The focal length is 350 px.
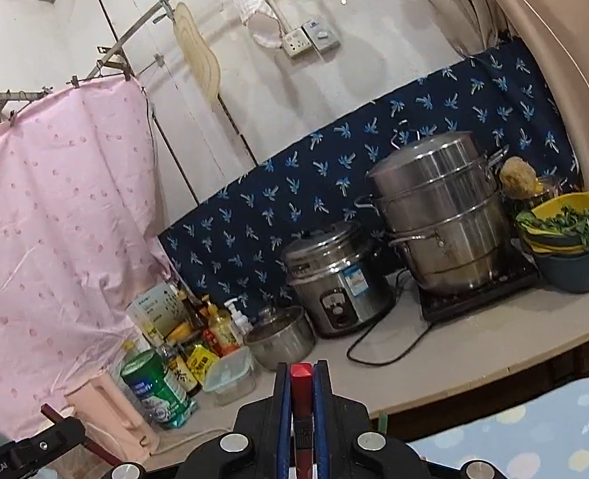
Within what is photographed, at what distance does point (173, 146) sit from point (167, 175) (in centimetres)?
11.9

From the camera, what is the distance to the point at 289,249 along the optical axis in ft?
3.08

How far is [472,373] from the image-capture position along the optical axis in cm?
50.7

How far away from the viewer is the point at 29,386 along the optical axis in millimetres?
616

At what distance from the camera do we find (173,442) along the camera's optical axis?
2.293ft

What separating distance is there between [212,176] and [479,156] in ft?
3.10

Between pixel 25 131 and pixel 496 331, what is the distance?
1423 mm

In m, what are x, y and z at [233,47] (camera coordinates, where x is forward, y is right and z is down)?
(1.146, -0.224, -0.718)

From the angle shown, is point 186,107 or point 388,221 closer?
point 388,221

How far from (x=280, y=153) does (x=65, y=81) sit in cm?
94.6

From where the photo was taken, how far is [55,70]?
3.951ft

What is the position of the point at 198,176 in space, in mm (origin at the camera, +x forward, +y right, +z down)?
(1303, -368, -247)

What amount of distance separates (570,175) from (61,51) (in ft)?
6.64

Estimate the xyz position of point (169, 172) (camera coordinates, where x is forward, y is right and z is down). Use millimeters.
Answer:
(1330, -496, -277)

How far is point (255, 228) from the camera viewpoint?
1.18 metres

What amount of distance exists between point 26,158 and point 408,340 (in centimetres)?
123.3

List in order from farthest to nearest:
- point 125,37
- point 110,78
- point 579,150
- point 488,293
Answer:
point 110,78 → point 125,37 → point 579,150 → point 488,293

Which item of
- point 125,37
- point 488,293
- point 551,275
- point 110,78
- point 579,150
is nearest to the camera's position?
point 551,275

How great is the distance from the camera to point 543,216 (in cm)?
64.0

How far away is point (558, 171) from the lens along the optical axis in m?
0.76

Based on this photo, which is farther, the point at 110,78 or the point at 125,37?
the point at 110,78

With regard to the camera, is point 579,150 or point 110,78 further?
point 110,78

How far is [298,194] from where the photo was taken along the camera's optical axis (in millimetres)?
1106
